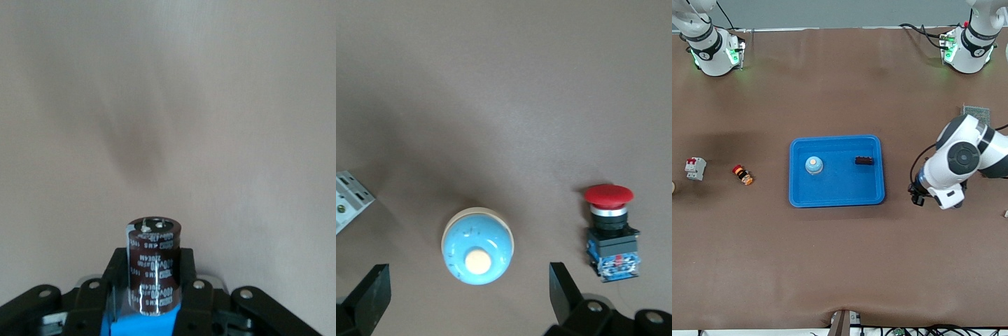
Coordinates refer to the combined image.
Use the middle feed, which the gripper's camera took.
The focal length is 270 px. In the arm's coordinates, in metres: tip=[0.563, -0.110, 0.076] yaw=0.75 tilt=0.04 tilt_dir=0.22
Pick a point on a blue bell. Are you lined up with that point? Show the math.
Blue bell: pixel (477, 245)
Spot straight below the gripper: (470, 236)
Offset right in the image ≈ 0.004 m
Offset up in the image ≈ -0.007 m
Image right, in the arm's axes = (cos(yaw), sin(yaw)) = (cos(0.75), sin(0.75)) = (0.732, 0.682)
Image up, in the arm's axes = (-sin(yaw), cos(yaw)) = (-0.682, 0.732)
Move = offset right * image right + offset up * image up = 0.004 * (0.732, 0.682) + (-0.007) * (-0.682, 0.732) = (0.008, -0.002) m
Goal = tip + move = (0.563, -0.110) + (0.008, -0.002) = (0.571, -0.112) m
Distance to move = sqrt(0.008^2 + (-0.002)^2) = 0.008 m
Lined up (within 0.02 m)? 0.008 < 0.02, so yes
